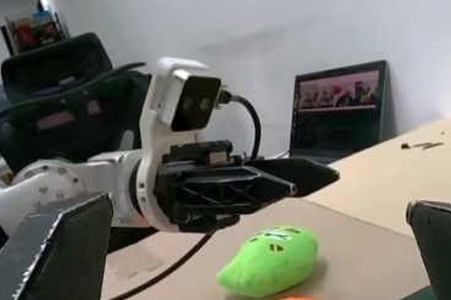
Input: For a 0.03m opening, is the lime-green plush near x=271, y=259 narrow enough? Reply YES or NO.
Output: NO
Input: What distance separates the lime-green plush near x=271, y=259 from the camera?
Output: 0.466m
Input: how long is the thing, the lime-green plush near x=271, y=259
Output: 0.110m
